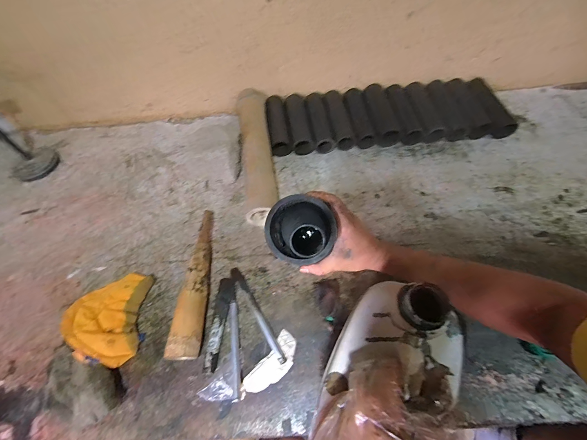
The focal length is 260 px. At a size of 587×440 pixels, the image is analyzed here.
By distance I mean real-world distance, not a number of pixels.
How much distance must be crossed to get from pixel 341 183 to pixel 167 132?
523mm

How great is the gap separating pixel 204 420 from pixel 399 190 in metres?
0.57

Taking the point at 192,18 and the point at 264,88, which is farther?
the point at 264,88

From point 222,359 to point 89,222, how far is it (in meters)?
0.44

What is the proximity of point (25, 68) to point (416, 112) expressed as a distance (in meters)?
0.98

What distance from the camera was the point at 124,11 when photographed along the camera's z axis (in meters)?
0.58

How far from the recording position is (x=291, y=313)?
0.47m

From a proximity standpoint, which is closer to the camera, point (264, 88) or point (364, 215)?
point (364, 215)

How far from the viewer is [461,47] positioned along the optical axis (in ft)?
2.06

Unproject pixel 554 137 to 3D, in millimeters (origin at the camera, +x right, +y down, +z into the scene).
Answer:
(648, -204, 653)

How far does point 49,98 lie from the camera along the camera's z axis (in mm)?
706

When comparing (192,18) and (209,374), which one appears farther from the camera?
(192,18)

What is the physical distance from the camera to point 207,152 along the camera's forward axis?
1.878 feet

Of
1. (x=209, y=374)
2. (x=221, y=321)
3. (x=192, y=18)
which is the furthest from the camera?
(x=192, y=18)

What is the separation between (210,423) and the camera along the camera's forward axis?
398 millimetres

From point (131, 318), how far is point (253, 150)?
406 mm

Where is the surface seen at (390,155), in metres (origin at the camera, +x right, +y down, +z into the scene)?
(0.241, -0.161, 0.654)

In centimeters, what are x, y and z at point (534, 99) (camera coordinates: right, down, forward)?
(63.8, -31.8, 69.7)

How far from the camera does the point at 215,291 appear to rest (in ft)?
1.62

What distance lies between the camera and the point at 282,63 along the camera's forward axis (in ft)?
2.18

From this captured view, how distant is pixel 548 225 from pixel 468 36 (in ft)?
1.49

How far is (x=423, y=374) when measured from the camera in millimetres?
191

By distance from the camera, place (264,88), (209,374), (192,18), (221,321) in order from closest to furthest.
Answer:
(209,374) → (221,321) → (192,18) → (264,88)
